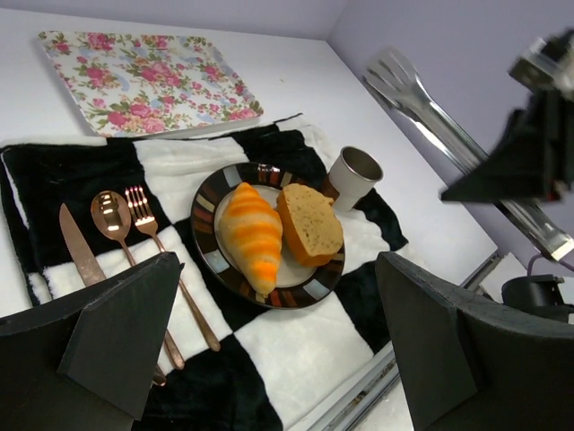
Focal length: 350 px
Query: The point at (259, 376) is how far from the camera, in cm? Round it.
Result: 37 centimeters
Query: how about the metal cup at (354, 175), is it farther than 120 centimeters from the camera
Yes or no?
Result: no
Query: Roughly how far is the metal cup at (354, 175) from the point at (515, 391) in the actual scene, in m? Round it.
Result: 0.48 meters
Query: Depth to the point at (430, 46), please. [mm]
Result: 803 millimeters
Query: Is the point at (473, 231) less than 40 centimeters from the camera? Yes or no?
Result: no
